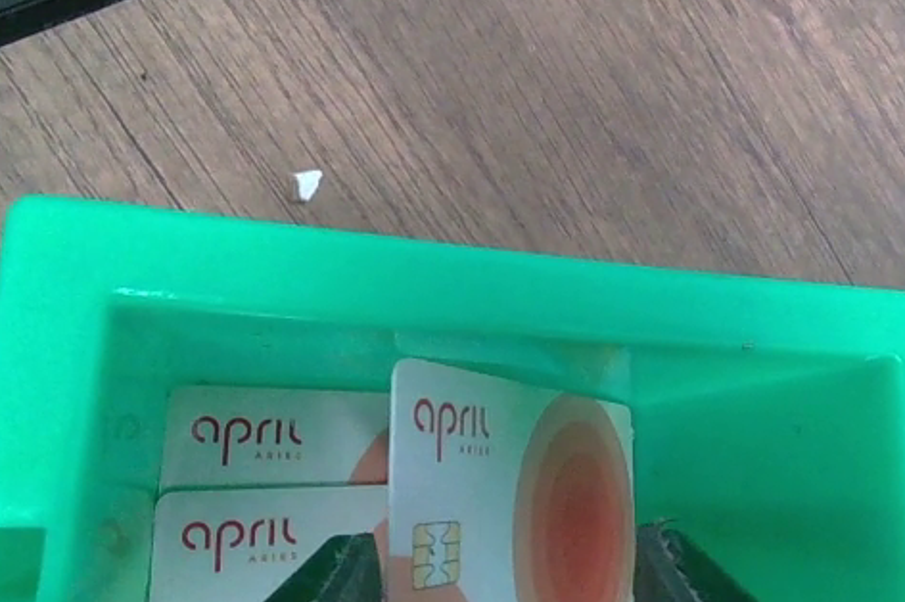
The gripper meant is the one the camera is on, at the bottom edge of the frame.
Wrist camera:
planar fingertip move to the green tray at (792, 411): right: 4.7cm / up: 0.4cm
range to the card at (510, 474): 12.1cm
